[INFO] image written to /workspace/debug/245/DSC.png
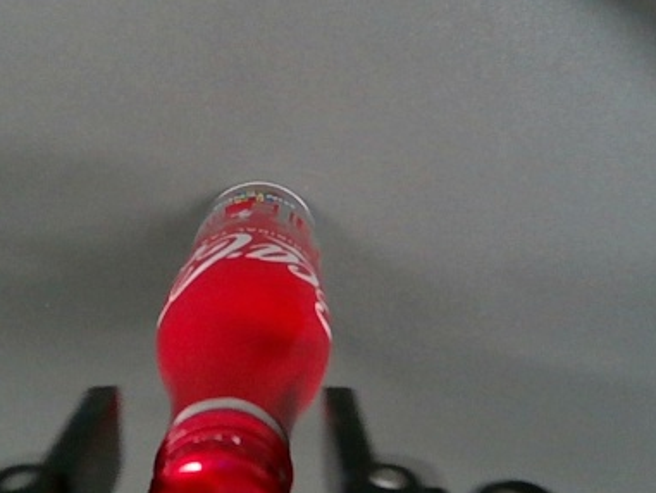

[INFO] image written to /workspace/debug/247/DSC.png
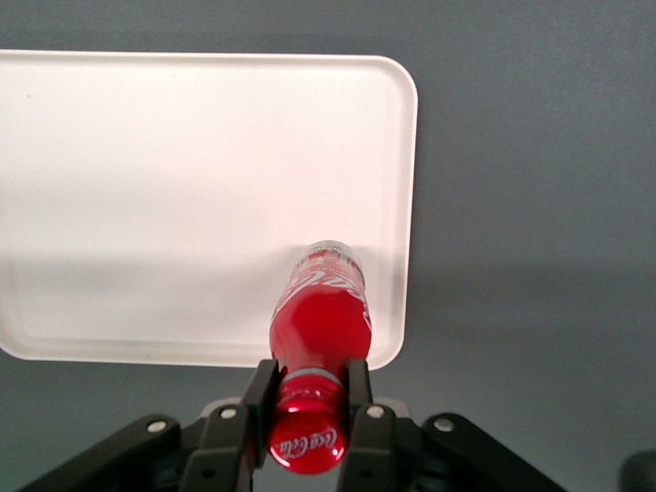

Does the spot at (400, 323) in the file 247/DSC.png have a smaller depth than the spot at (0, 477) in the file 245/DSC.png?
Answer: nope
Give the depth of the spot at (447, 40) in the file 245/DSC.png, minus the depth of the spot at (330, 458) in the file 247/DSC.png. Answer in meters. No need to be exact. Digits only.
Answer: 0.16
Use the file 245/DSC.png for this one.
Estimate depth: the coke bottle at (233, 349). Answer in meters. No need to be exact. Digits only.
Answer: 0.17
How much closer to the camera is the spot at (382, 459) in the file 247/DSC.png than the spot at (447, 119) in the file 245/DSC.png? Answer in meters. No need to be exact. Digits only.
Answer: 0.21
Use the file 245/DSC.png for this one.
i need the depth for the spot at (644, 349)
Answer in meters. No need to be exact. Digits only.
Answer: 0.34
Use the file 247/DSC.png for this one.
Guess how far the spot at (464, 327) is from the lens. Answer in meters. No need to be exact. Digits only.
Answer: 0.36
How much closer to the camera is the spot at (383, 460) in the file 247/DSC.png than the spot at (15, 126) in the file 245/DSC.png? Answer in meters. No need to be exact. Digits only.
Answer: 0.20
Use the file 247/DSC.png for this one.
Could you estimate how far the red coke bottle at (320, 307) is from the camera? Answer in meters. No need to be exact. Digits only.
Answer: 0.18
